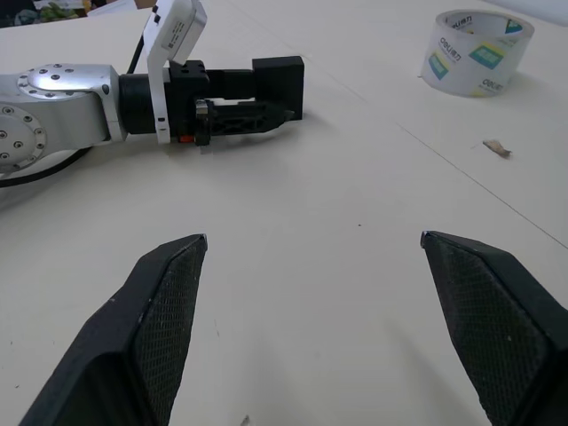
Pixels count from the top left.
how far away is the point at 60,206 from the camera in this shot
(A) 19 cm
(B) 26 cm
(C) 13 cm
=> (B) 26 cm
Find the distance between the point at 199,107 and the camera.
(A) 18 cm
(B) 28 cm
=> (B) 28 cm
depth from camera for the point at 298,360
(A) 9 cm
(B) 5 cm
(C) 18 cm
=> (C) 18 cm
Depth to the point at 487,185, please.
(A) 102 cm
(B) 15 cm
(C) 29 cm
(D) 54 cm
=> (C) 29 cm
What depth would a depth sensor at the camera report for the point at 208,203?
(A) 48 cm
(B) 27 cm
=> (B) 27 cm
